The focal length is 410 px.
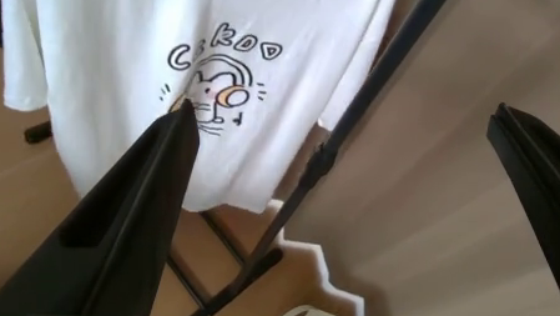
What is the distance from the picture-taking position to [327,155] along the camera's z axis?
50.4 centimetres

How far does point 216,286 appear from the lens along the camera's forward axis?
3.865 feet

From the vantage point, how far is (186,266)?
1.180 meters

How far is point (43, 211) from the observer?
1137 millimetres

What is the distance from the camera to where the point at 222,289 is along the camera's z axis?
1178 mm

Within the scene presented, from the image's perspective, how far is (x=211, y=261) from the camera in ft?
3.949

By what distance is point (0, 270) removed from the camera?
1047mm
